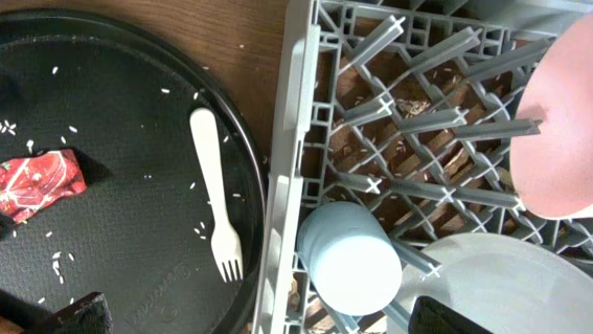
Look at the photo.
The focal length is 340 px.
> In order to align with the red snack wrapper seen at [22, 184], should the arm translate left or right?
The answer is left.
> How far apart are the fingertips and the white fork seen at [227, 249]? Report lengths in cm.
About 22.1 centimeters.
> Robot self-check: advance 40 centimeters in gripper direction; still short of the red snack wrapper seen at [22, 184]?
No
